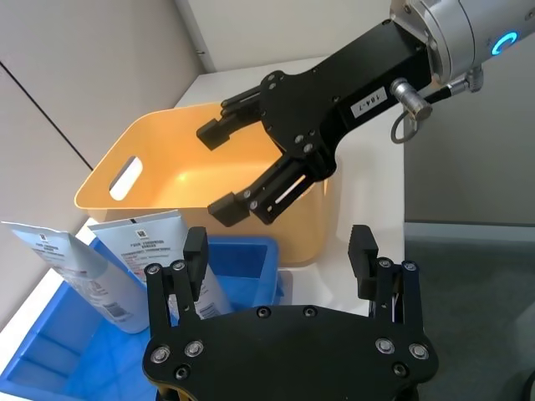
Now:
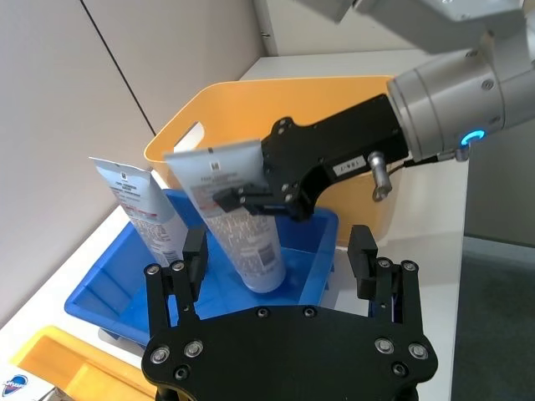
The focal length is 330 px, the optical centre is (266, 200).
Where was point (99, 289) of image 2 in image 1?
[38, 355]
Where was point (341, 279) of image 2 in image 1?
[290, 301]
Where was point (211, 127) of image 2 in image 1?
[150, 160]
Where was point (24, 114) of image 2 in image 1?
out of view
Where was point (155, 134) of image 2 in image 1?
[93, 171]
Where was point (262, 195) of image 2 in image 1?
moved
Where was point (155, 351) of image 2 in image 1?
on the gripper
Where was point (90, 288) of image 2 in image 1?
[27, 357]
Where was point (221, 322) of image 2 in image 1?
on the gripper
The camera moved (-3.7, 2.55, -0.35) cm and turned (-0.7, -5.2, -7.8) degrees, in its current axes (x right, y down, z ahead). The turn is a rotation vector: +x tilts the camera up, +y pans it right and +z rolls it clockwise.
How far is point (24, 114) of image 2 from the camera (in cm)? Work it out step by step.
Same point in image 1: out of view, so can't triangulate
Estimated depth ≈ 41.0 cm
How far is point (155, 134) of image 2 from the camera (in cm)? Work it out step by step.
Same point in image 1: (93, 171)
Lens distortion: small
Corrected for the turn = (93, 171) rotated by (0.7, 5.2, 7.8) degrees = (135, 148)
Shift in x = 135 - 155 = -20 px
Pixels from centre = 135 - 266 = -131 px
Depth = (focal length × move right - pixels from centre × move ahead) / shift = (330 × (-3.7) - (-131) × (-0.35)) / (-20) = (-1221 - 45.85) / (-20) = -1266.85 / (-20) = 63.3 cm
